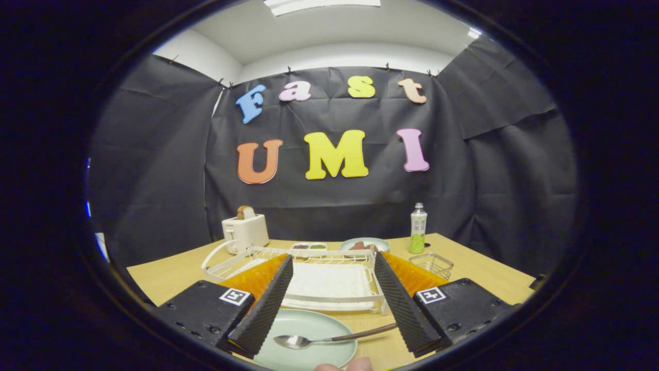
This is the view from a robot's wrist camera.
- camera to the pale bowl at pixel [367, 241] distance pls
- approximately 28.3 inches
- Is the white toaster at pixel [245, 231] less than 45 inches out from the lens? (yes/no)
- yes
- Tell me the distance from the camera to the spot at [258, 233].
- approximately 25.2 inches
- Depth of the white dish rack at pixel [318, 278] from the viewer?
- approximately 15.6 inches
